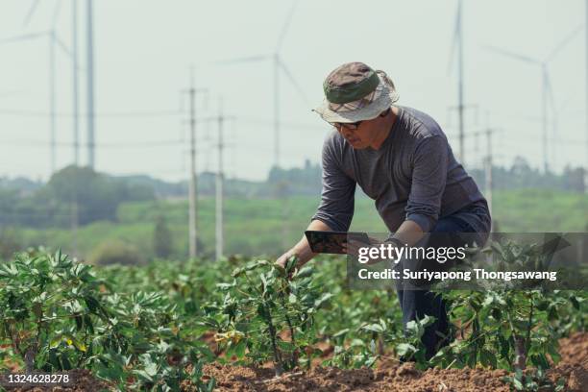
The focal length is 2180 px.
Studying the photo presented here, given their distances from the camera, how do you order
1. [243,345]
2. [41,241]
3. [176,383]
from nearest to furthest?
[176,383], [243,345], [41,241]

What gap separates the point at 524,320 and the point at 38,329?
2.03m

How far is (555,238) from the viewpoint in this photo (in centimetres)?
877

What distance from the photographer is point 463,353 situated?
935cm

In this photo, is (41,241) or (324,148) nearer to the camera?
(324,148)

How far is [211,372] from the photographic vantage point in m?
9.83

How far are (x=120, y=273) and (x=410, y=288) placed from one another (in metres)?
13.0

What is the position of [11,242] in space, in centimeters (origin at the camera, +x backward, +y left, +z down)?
(-7450, 968, 159)

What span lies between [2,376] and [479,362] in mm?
2172

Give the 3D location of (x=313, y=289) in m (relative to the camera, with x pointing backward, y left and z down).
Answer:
(-9.64, -0.09, 0.41)

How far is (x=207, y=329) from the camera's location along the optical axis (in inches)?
386

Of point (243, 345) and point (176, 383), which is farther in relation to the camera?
point (243, 345)

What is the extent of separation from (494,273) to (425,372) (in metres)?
0.67

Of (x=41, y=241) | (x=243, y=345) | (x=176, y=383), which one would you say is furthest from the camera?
(x=41, y=241)

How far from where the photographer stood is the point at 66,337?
9.18m

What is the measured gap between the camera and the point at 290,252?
9.98 meters

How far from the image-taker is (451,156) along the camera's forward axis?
1022 cm

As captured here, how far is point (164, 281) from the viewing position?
55.1 feet

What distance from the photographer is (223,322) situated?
9875 millimetres

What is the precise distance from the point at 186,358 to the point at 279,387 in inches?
15.7

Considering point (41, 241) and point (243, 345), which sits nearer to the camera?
point (243, 345)

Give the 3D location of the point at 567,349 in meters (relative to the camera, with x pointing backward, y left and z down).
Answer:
(-15.45, -1.94, 1.09)

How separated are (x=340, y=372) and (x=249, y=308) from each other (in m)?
0.52
